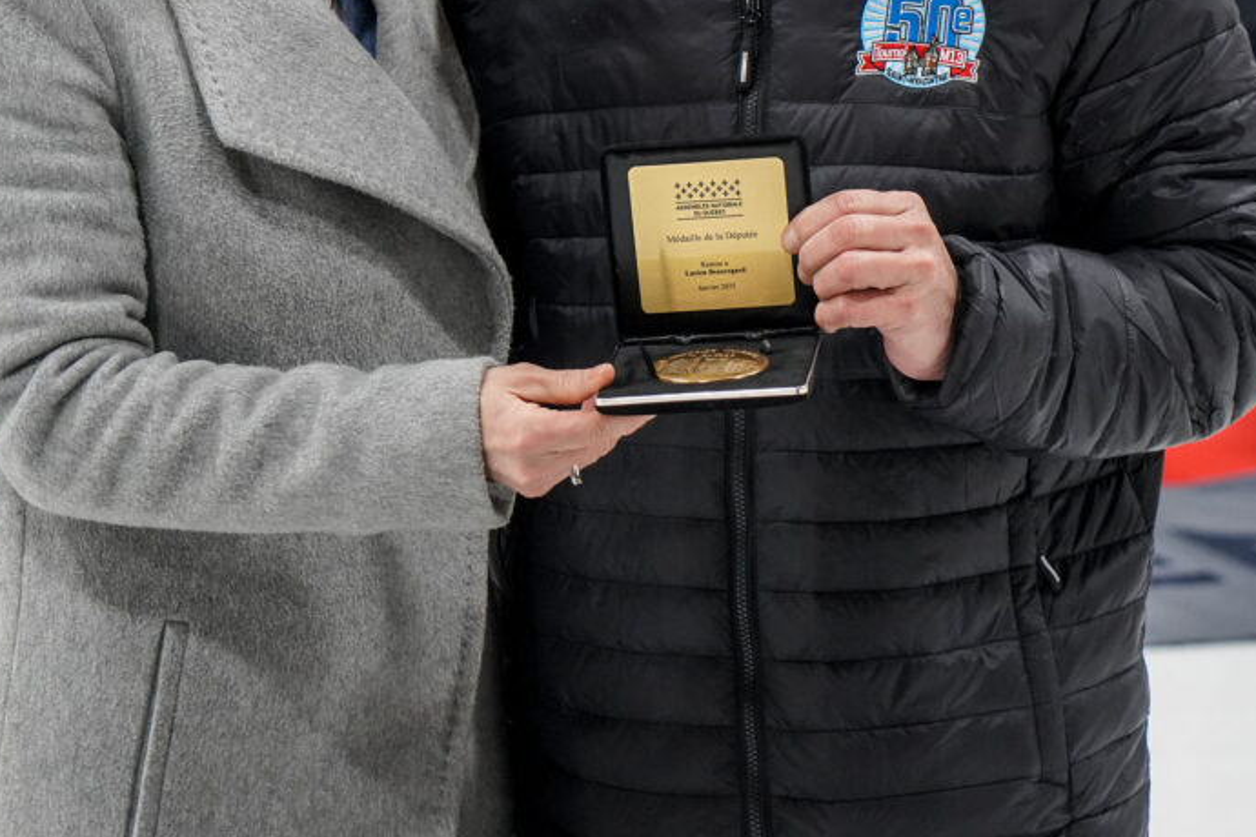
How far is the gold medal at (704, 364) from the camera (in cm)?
136.6
